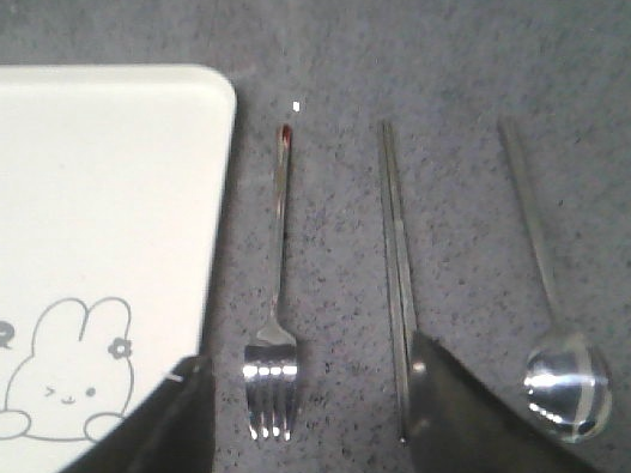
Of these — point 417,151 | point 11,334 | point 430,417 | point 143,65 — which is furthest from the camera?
point 143,65

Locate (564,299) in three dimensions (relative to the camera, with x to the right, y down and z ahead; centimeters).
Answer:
(12.0, 3.1, 29.0)

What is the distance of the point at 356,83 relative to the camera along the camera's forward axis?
0.373 meters

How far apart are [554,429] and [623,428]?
29 mm

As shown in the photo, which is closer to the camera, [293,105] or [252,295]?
[252,295]

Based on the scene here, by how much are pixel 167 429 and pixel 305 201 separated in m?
0.248

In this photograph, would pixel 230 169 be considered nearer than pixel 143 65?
Yes

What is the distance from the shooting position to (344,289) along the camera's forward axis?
299mm

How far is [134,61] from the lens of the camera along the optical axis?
394 millimetres

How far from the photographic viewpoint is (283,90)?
373 millimetres

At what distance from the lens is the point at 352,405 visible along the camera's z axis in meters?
0.269

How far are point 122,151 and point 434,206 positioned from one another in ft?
0.608

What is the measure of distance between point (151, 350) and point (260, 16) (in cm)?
24.8

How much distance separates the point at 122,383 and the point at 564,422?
0.654ft

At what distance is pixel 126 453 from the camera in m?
0.078

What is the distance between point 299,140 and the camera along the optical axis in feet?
1.153

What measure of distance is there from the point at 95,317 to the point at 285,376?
0.103 meters

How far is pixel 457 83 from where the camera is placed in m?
0.368

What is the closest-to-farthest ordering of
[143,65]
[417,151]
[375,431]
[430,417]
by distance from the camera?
[430,417]
[375,431]
[417,151]
[143,65]

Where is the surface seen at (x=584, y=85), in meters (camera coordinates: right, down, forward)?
(0.162, -0.091, 0.361)

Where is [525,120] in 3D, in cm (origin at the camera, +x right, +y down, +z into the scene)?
(12.2, -6.8, 34.9)

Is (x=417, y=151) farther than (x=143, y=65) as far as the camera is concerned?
No

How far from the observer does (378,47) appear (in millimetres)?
390
